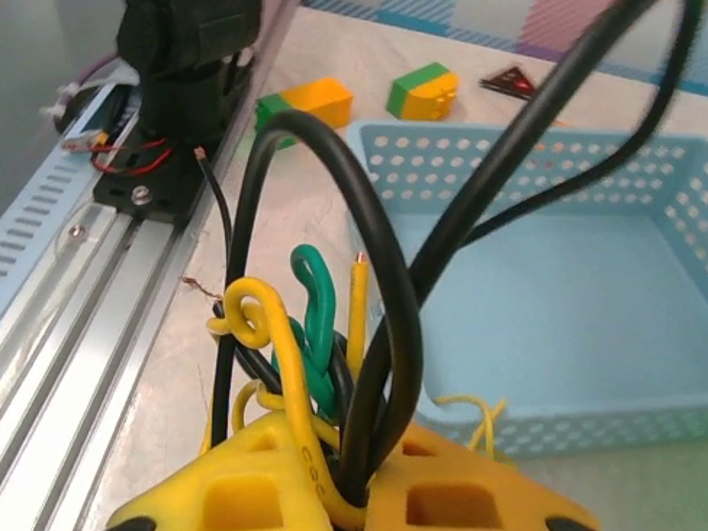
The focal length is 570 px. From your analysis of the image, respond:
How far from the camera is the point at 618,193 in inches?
18.25

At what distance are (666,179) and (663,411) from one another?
240 mm

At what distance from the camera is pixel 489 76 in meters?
0.593

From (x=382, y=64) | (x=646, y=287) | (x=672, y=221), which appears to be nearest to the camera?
(x=646, y=287)

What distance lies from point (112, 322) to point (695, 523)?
13.95 inches

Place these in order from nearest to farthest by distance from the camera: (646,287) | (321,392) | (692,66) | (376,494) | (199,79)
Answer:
(376,494) < (321,392) < (199,79) < (646,287) < (692,66)

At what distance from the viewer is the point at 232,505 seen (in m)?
0.073

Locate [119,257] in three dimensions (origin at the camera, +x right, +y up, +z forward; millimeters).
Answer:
(-157, 5, 378)

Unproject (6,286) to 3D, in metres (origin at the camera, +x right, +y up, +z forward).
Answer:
(-0.213, -0.013, 0.343)

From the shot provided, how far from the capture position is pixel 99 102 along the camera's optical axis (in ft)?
1.532

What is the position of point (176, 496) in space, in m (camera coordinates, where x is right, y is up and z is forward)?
(-0.022, -0.028, 0.069)

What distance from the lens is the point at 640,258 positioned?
0.453 meters

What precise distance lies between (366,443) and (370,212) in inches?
1.25

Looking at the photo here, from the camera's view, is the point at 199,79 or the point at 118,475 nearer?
the point at 118,475

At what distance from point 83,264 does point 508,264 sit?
0.969 feet

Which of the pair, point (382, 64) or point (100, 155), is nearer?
point (100, 155)

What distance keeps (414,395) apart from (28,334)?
323 mm

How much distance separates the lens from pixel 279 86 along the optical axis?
52.4 centimetres

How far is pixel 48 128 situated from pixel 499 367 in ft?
1.250

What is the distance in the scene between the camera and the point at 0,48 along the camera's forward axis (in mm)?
488

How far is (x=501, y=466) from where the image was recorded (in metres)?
0.076

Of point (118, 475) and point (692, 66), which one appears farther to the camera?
point (692, 66)

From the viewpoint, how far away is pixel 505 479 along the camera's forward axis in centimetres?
7.3
